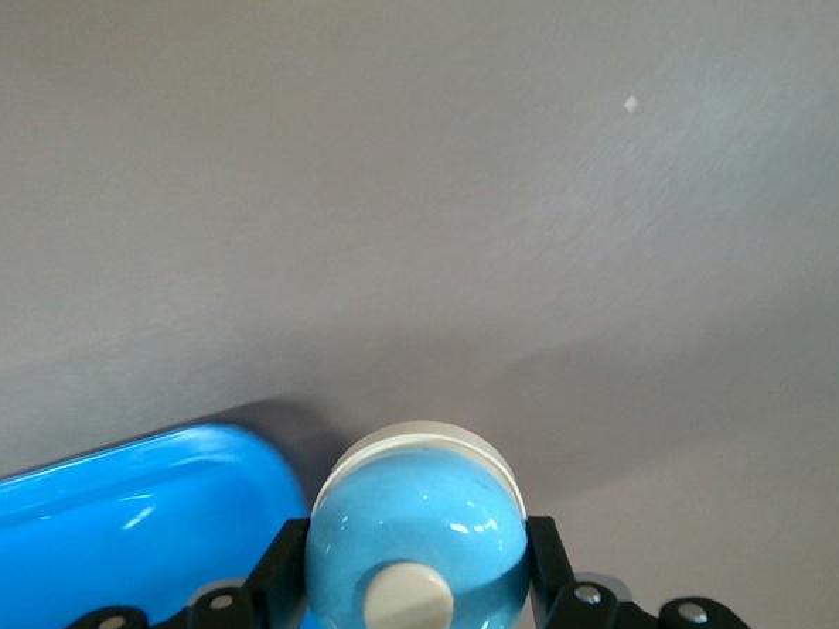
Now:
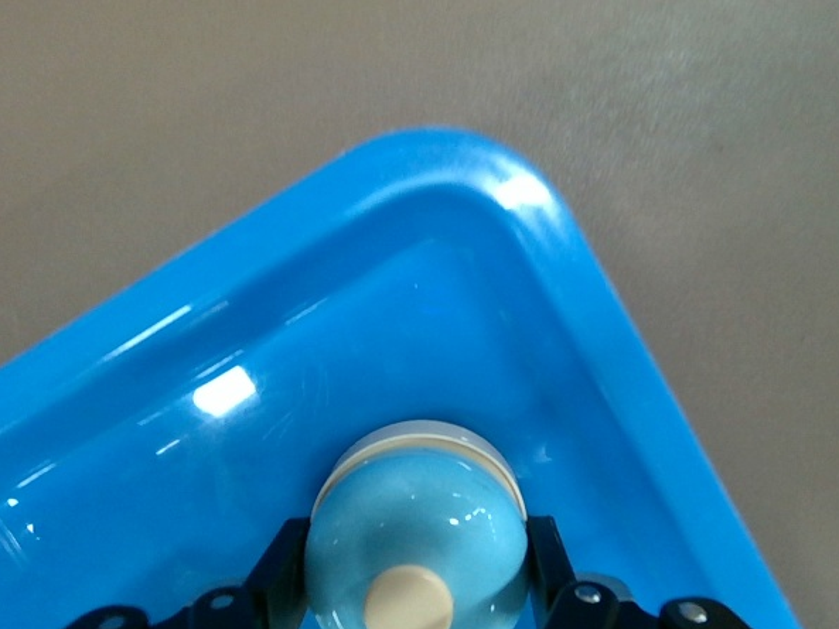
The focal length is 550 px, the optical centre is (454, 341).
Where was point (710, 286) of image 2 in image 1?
hidden
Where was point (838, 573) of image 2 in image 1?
out of view
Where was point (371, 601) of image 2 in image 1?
moved
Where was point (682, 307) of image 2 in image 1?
hidden
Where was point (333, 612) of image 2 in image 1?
moved
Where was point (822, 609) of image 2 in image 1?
out of view
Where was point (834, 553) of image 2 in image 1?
out of view
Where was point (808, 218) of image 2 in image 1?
hidden
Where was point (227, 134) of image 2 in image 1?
[132, 362]
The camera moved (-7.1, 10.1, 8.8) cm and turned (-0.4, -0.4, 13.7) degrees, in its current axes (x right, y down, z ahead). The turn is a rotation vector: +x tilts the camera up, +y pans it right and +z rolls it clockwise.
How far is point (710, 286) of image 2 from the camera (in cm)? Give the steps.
Match in image 1: hidden, so can't triangulate
Depth by eye ≈ 16.1 cm
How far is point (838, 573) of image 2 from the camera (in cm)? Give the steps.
Match in image 1: out of view, so can't triangulate
Depth by eye ≈ 17.0 cm
